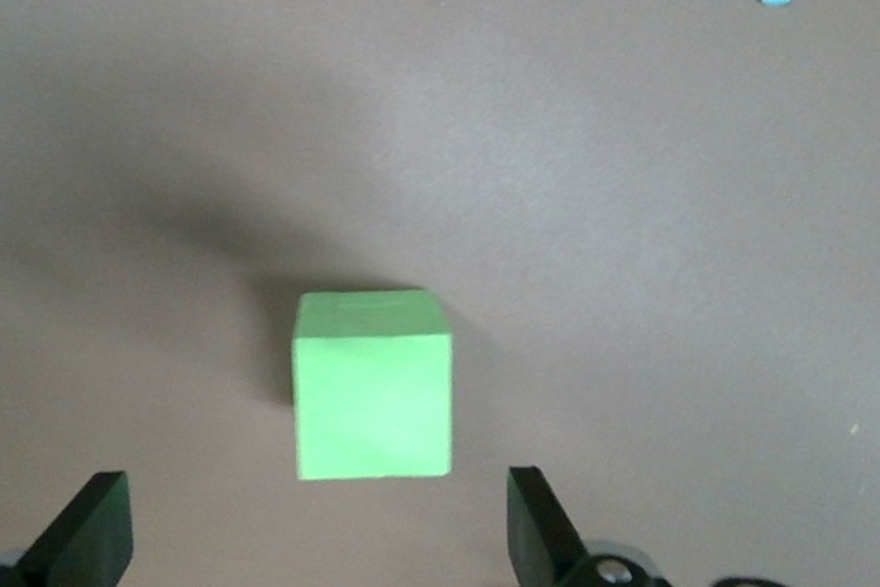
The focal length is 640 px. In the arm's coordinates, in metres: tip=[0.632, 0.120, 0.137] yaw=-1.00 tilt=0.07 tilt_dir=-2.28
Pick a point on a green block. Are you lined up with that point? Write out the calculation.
Green block: pixel (373, 384)
Where the gripper would land: (328, 359)
Offset right in the picture ≈ 0.018 m
Offset up in the picture ≈ -0.011 m
Picture right, in the arm's axes = (cos(yaw), sin(yaw)) = (cos(-1.00), sin(-1.00)) = (0.540, -0.841)
Picture up, in the arm's axes = (-sin(yaw), cos(yaw)) = (0.841, 0.540)
Move = offset right * picture right + offset up * picture up = 0.018 * (0.540, -0.841) + (-0.011) * (0.841, 0.540) = (0.000, -0.021) m
Target = tip + move = (0.632, 0.120) + (0.000, -0.021) = (0.632, 0.099) m
Distance to move = sqrt(0.000^2 + (-0.021)^2) = 0.021 m
Lined up (within 0.02 m)? 0.021 >= 0.02, so no
